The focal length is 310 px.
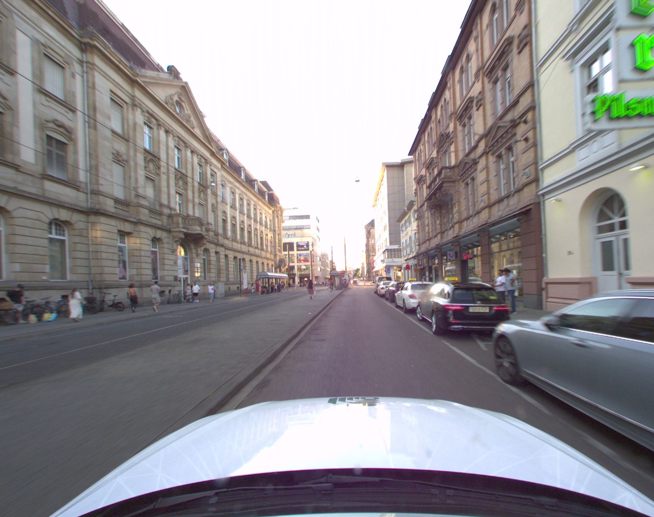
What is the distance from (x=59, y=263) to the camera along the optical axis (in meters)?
20.0

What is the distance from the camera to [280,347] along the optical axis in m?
6.91

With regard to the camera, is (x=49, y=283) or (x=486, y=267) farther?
(x=49, y=283)

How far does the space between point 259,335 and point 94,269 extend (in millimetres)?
18129

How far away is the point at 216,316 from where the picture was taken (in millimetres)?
15360

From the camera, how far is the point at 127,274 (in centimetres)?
2399

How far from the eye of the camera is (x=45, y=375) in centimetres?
575

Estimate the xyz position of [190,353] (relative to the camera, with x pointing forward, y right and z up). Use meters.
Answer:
(6.43, -2.73, -1.90)

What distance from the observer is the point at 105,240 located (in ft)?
71.0

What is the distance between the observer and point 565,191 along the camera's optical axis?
1016 cm

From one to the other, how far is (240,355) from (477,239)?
1548 centimetres

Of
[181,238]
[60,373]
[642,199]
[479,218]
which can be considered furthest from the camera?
[181,238]

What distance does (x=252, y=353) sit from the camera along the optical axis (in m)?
6.09

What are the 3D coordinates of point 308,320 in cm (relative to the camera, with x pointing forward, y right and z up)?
(1123, -62, -224)

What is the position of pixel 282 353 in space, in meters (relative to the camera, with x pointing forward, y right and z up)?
(6.75, -0.93, -2.04)

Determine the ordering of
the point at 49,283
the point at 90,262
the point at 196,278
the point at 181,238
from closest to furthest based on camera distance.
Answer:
the point at 49,283 < the point at 90,262 < the point at 181,238 < the point at 196,278

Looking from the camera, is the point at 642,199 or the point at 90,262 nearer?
the point at 642,199

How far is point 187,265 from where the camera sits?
3194cm

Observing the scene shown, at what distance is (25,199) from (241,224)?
32020 millimetres

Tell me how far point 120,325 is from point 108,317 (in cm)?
444

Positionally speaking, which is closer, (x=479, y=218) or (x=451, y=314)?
(x=451, y=314)

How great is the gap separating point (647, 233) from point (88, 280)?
26694 mm

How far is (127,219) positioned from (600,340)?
2684 centimetres
